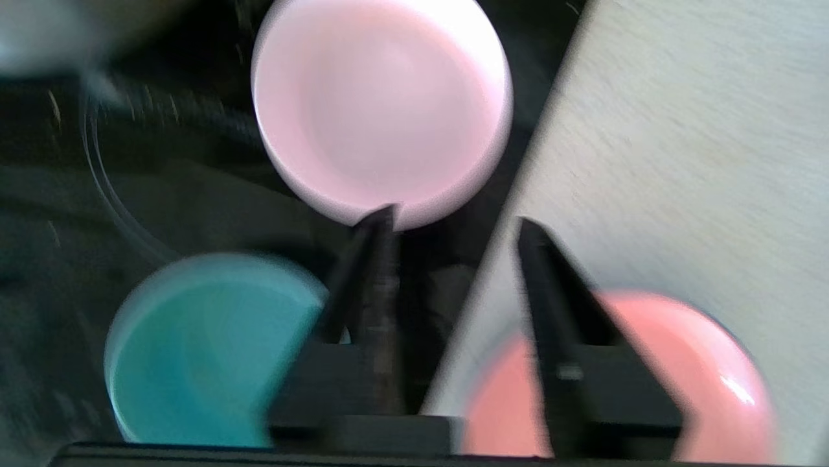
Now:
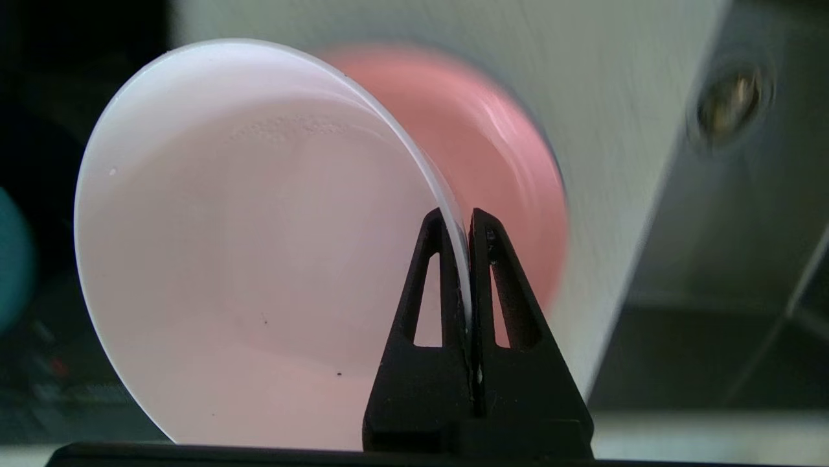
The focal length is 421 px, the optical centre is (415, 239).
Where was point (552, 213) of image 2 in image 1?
[751, 428]
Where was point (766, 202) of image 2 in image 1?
out of view
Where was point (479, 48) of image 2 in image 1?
[708, 279]
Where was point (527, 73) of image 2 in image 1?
[741, 304]
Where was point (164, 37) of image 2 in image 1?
[488, 227]
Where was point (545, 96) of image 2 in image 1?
[753, 325]
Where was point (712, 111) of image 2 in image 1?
out of view
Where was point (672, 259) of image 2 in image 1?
out of view
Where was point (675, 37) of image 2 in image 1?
out of view
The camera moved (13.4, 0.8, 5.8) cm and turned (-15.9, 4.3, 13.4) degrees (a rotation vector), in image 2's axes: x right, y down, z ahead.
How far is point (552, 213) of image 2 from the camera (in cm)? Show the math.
Match in image 1: (751, 428)
Lens distortion: small
With the camera's turn undone = (751, 428) rotated by (15.9, -4.3, -13.4) degrees = (704, 226)
Parallax in x = 704 - 552 = 152 px
Pixels from centre = 704 - 415 = 289 px
Depth = (focal length * move right - pixels from centre * move ahead) / parallax = (421 * 13.4 - 289 * 5.8) / 152 = (5641.4 - 1676.2) / 152 = 3965.2 / 152 = 26.1 cm
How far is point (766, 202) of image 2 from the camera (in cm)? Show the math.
Match in image 1: out of view, so can't triangulate
Depth ~ 57.8 cm
